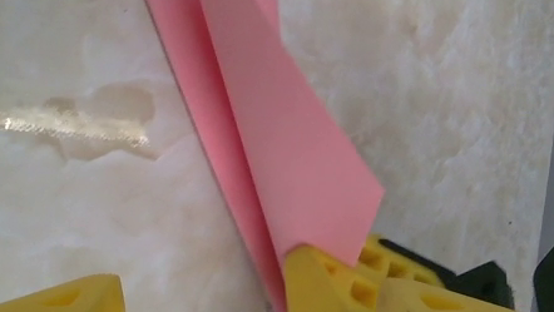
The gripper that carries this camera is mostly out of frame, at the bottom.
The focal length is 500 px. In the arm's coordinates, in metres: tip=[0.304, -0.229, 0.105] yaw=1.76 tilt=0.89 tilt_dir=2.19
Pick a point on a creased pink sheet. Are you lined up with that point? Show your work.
Creased pink sheet: at (298, 186)
Going straight down, the gripper lands at: (37, 205)
Offset right in the image ≈ 0.074 m
Offset up in the image ≈ 0.000 m
Image right, in the arm's axes = (cos(yaw), sin(yaw)) = (cos(1.76), sin(1.76)) = (-0.188, 0.982)
Image up, in the arm's axes = (-sin(yaw), cos(yaw)) = (-0.982, -0.188)
Move = offset right × image right + offset up × image up = 0.074 × (-0.188, 0.982) + 0.000 × (-0.982, -0.188) = (-0.014, 0.073) m
New position = tip + move = (0.304, -0.229) + (-0.014, 0.073) = (0.290, -0.156) m
Length of the move = √((-0.014)² + 0.073²) = 0.074 m
Lined up (within 0.02 m)? 0.074 ≥ 0.02, so no
